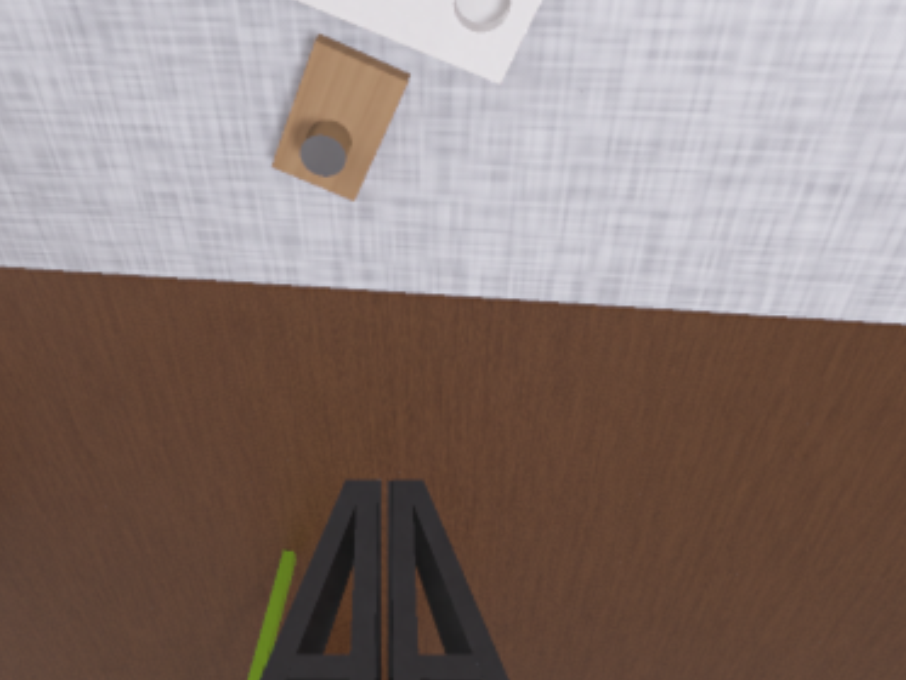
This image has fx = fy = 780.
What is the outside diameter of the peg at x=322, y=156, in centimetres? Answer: 2.3
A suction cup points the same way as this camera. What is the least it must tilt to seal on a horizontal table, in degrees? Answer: 43
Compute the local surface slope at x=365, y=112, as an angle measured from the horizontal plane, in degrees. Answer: 0
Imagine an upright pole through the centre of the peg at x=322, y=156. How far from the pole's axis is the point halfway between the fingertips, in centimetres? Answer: 11.4
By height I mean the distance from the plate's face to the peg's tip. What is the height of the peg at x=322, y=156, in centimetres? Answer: 1.6
